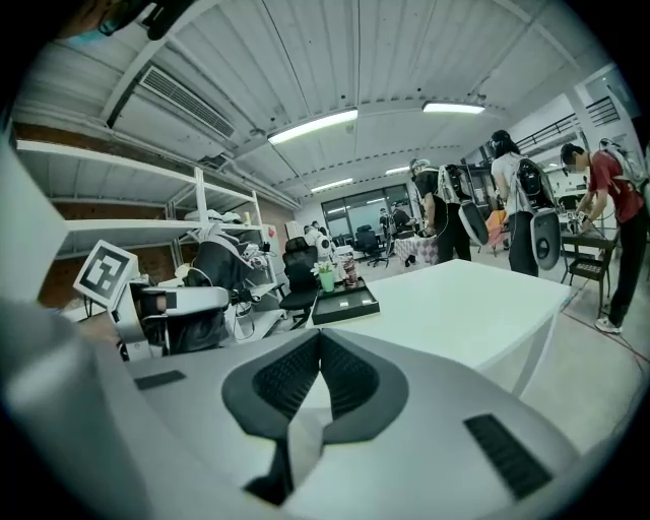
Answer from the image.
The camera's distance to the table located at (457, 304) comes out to 0.36 m.
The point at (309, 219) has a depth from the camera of 4.97 m.
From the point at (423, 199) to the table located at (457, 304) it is 1.38 m.
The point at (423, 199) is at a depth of 1.37 m.
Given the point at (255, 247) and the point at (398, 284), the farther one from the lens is the point at (255, 247).
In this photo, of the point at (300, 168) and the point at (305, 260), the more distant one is the point at (300, 168).
